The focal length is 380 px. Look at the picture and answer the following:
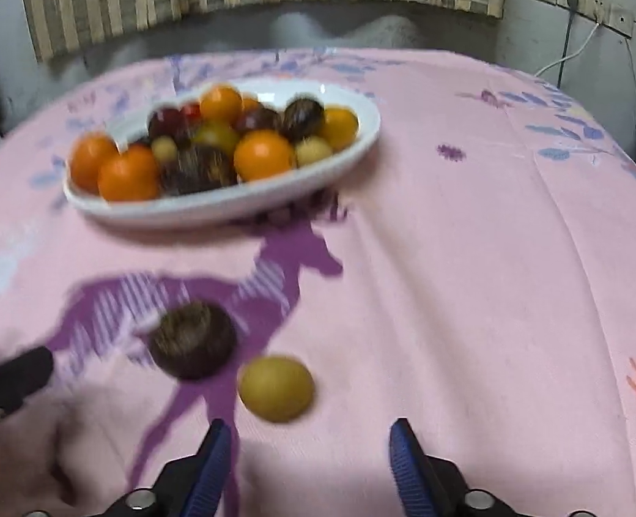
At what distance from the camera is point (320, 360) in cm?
15.5

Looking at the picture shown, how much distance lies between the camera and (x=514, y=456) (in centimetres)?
11.4

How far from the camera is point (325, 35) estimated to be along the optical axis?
922 millimetres

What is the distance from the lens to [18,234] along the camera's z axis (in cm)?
25.5

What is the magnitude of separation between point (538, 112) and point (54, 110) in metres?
0.748

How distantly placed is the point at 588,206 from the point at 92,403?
34.4cm

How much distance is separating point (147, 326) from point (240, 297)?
50 mm

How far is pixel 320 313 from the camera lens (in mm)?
175

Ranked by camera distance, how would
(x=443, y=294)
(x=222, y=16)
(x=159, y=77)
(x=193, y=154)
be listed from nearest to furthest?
(x=443, y=294)
(x=193, y=154)
(x=159, y=77)
(x=222, y=16)

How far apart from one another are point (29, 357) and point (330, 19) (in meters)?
1.058

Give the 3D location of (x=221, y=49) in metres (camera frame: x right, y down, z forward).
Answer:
(-0.276, -0.639, 0.982)

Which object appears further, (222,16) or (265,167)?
(222,16)

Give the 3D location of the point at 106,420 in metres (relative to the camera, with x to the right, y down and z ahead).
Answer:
(-0.093, 0.067, 0.135)

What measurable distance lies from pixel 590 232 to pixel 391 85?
30.8 cm

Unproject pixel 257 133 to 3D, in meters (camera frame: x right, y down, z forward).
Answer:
(-0.038, -0.082, 0.233)

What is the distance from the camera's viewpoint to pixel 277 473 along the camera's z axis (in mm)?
119

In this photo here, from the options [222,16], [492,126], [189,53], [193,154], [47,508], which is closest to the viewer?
[47,508]

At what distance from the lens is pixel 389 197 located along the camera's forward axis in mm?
244

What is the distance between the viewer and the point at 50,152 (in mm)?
375

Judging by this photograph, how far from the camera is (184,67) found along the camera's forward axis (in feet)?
1.836

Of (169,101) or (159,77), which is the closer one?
(169,101)

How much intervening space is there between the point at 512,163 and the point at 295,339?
245mm

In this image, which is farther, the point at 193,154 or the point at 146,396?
the point at 193,154
